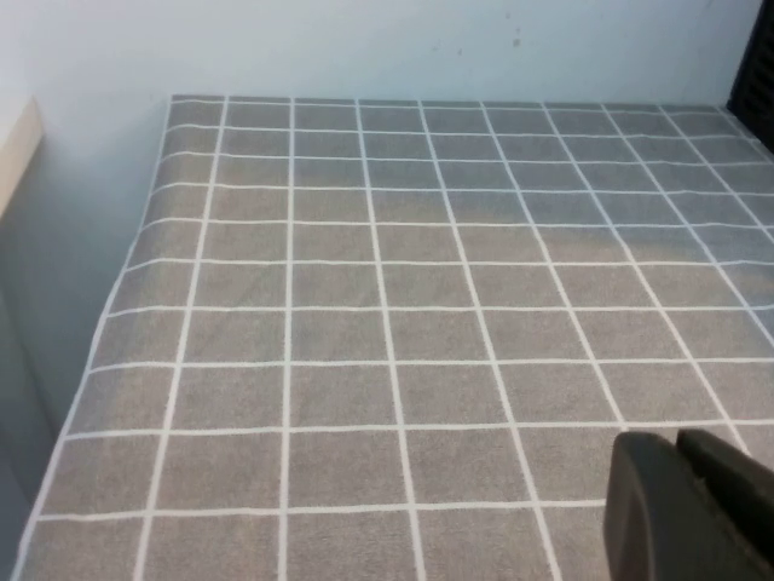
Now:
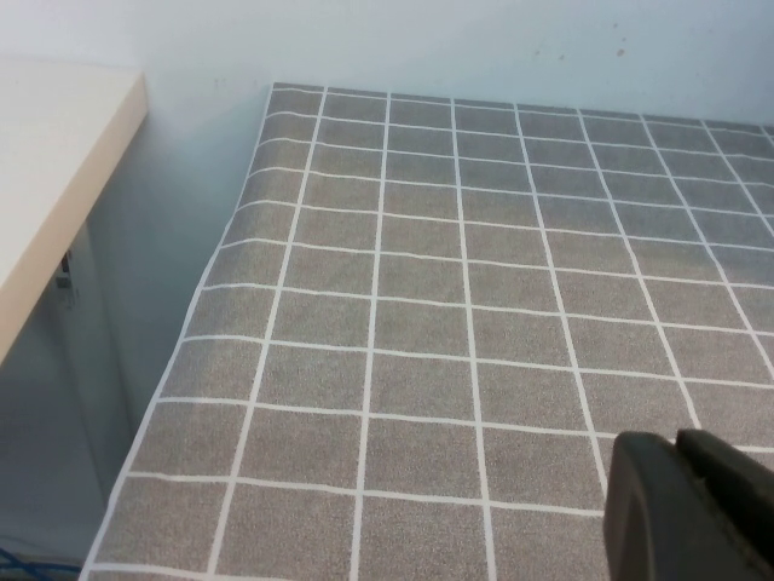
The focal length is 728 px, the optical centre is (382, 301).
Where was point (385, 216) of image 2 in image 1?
[295, 224]
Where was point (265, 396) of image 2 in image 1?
[179, 422]
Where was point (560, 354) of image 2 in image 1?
[477, 348]
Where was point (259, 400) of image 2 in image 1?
[173, 427]
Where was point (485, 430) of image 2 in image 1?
[408, 432]
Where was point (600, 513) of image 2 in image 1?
[525, 505]
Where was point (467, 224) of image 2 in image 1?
[379, 225]
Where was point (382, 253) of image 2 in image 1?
[295, 263]
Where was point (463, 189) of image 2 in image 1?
[373, 190]
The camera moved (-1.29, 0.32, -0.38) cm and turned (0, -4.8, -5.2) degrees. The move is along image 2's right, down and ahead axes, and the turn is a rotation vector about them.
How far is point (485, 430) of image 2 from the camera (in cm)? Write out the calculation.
Match in image 1: (408, 432)
Lens distortion: small
Without the rotation = (408, 432) rotated by (0, 4.8, 5.2) degrees = (457, 437)
Parallax in x = 457 − 485 = -28 px
Pixels from centre = 457 − 382 = 75 px
Depth = (focal length × move right − pixels from centre × move ahead) / parallax = (728 × (-1.29) − 75 × (-0.38)) / (-28) = (-939.12 − (-28.5)) / (-28) = -910.62 / (-28) = 32.5 cm
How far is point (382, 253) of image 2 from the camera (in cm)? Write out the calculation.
Match in image 1: (295, 263)
Lens distortion: small
Without the rotation = (295, 263) rotated by (0, 4.8, 5.2) degrees = (360, 258)
Parallax in x = 360 − 382 = -22 px
Pixels from centre = 360 − 382 = -22 px
Depth = (focal length × move right − pixels from centre × move ahead) / parallax = (728 × (-1.29) − (-22) × (-0.38)) / (-22) = (-939.12 − 8.36) / (-22) = -947.48 / (-22) = 43.1 cm
